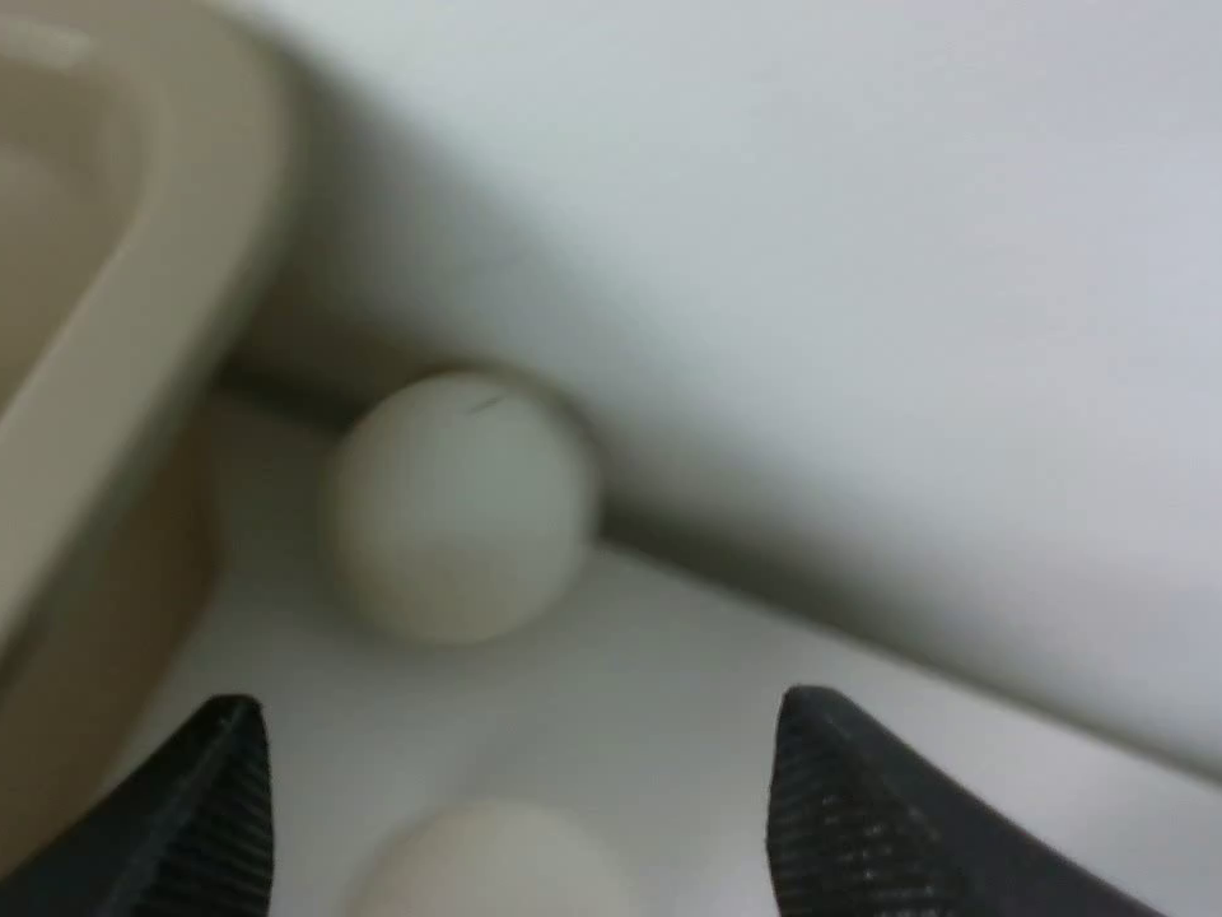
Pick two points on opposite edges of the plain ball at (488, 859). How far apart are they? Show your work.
True size ~ 3.5 cm
Opposite edges: (379, 859), (614, 859)
Size in pixels = 614 - 379 = 235 px
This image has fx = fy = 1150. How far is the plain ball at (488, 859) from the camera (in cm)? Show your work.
Distance from the camera = focal length * true size / size in pixels = 1150 * 3.5 / 235 = 17.1 cm
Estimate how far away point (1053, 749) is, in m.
0.17
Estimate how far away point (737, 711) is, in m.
0.18
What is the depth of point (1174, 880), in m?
0.16
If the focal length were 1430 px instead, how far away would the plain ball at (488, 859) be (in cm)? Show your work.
Distance from the camera = focal length * true size / size in pixels = 1430 * 3.5 / 235 = 21.3 cm
